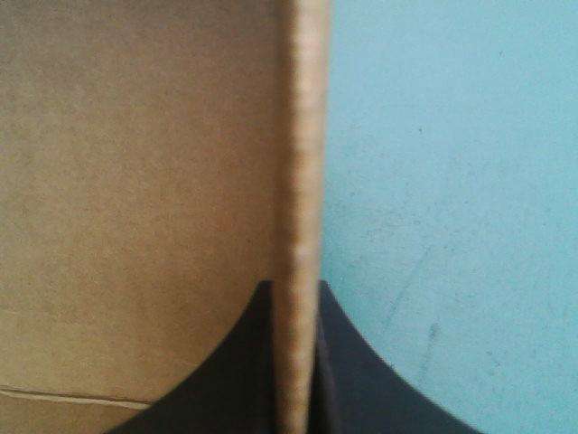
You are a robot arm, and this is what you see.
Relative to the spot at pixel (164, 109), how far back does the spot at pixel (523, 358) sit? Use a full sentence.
Seen from the camera, the spot at pixel (523, 358) lies further off than the spot at pixel (164, 109) by about 15.7 cm.
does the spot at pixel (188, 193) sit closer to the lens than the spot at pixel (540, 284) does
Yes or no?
Yes.
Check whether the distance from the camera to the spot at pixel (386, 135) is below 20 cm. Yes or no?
No.
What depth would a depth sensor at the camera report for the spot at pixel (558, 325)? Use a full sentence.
Along the camera's viewing axis, the spot at pixel (558, 325) is 31.2 cm out.
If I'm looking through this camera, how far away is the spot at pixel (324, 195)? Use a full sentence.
The spot at pixel (324, 195) lies at roughly 33.2 cm from the camera.
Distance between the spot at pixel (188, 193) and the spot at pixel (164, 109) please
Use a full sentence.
The distance separating the spot at pixel (188, 193) and the spot at pixel (164, 109) is roughly 2.9 cm.
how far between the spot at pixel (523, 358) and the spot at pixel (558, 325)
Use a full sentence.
The spot at pixel (558, 325) lies at a distance from the spot at pixel (523, 358) of about 3.4 cm.
